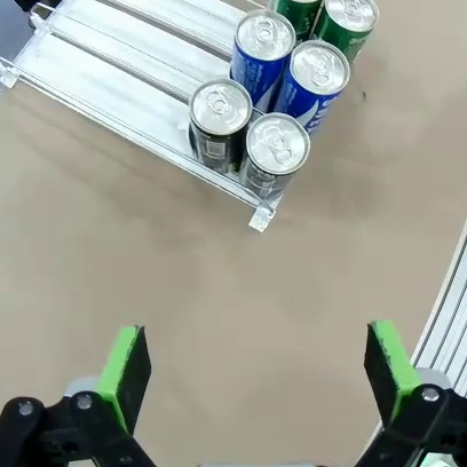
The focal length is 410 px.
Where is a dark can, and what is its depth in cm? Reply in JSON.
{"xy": [219, 102], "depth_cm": 33.4}
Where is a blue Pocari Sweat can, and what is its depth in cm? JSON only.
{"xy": [264, 33], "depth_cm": 33.2}
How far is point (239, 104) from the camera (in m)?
0.34
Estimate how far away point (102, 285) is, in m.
0.41
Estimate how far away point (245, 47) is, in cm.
32.8
